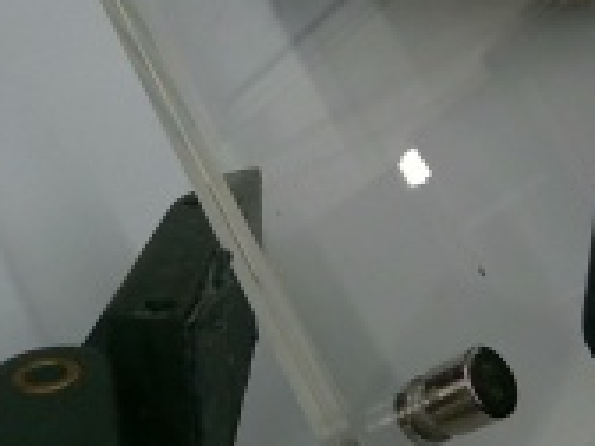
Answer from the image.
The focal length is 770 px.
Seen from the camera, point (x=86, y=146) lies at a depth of 129 mm.
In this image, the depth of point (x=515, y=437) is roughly 141 mm.
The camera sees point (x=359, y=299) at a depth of 125 mm.
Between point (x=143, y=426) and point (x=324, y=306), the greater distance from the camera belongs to point (x=324, y=306).
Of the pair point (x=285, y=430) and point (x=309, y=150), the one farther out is point (x=309, y=150).
